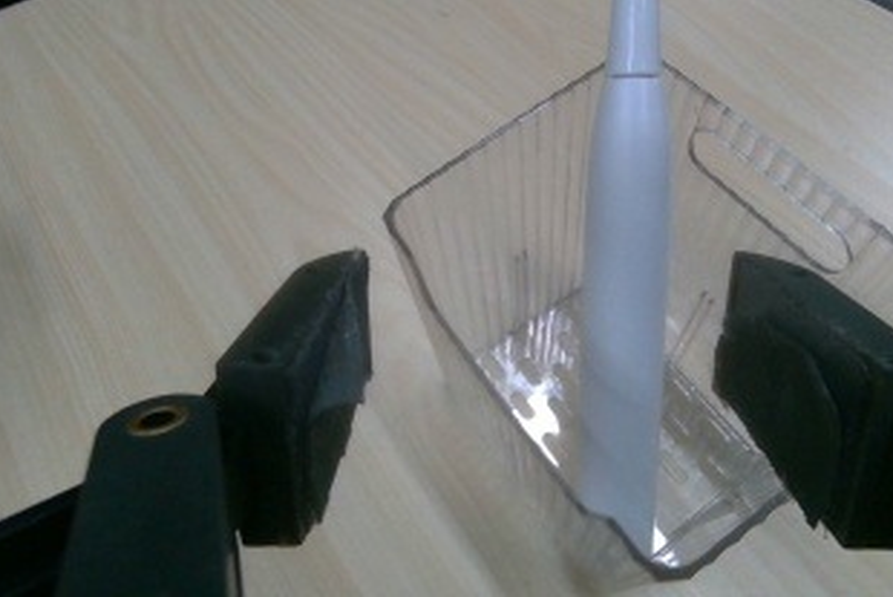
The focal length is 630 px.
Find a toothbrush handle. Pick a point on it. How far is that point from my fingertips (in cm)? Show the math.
Where the fingertips would meet: at (538, 287), depth ≈ 11.2 cm
Toothbrush handle: at (626, 263), depth ≈ 16.6 cm
Forward = object depth − fingertip depth = 16.6 − 11.2 = 5.4 cm
Right of the fingertips ≈ 2.8 cm
Down from the fingertips ≈ -0.3 cm
Total distance = √(forward² + right² + down²) = √(5.4² + 2.8² + (-0.3)²) = 6.1 cm
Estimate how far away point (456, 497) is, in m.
0.225
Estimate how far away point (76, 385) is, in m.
0.252
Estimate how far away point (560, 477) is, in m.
0.145
